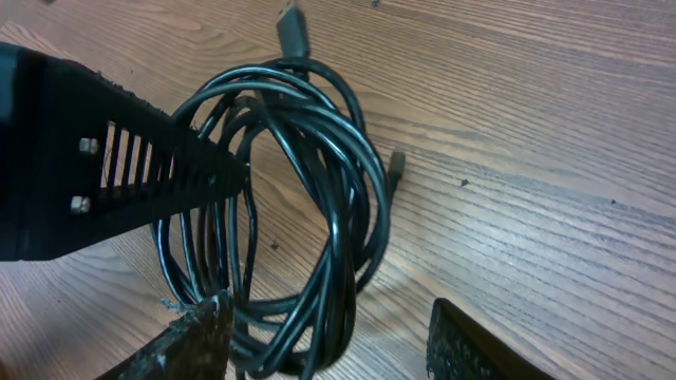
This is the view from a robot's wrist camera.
**State the lateral offset of the plug with respect to the gripper tips. Report lengths in metres.**
Left by 0.048 m

**By how much should the gripper move forward to bring its tips level with the plug, in metres?**
Around 0.348 m

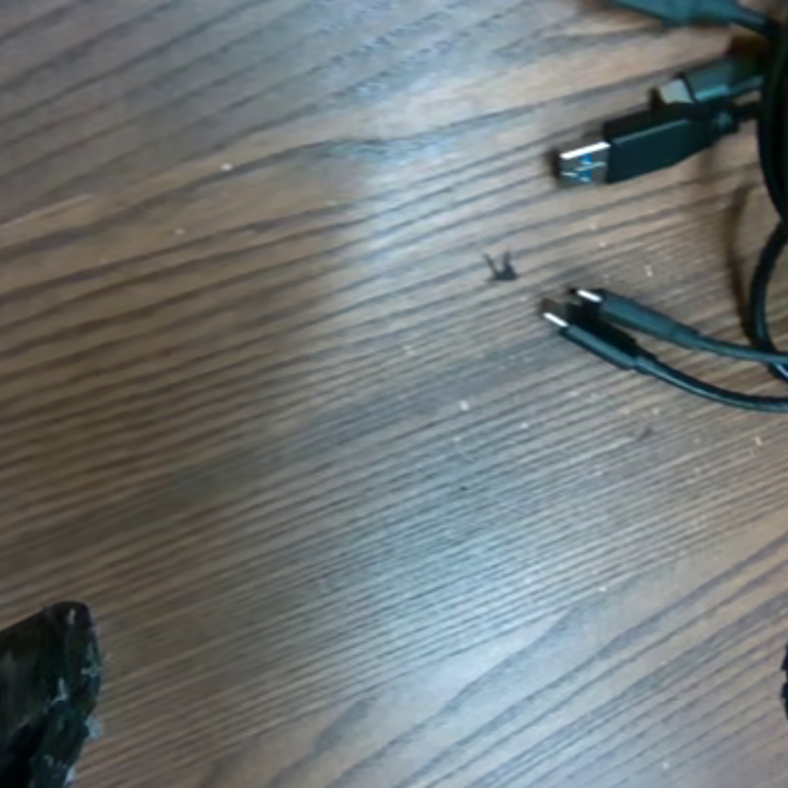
**State the lateral offset of the thin plug at (594, 325) with respect to the gripper tips. Report lengths in metres.**
Right by 0.039 m

**By how much should the gripper move forward to bring its tips level with the USB plug at (620, 149), in metres?**
Around 0.115 m

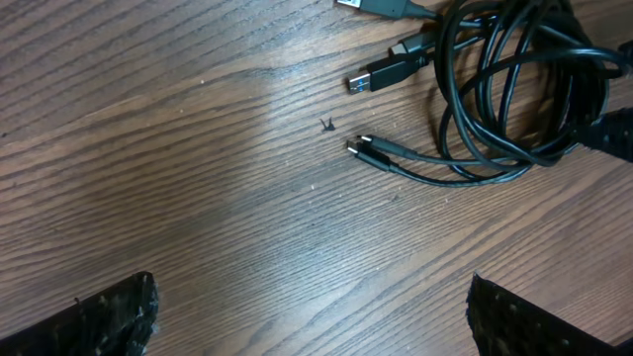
**State the lateral offset of the USB plug at (382, 75) with respect to the gripper tips. Report lengths in metres.**
Right by 0.037 m

**By how much should the gripper move forward to bring its tips level with the small plug at (364, 148), in metres?**
Around 0.111 m

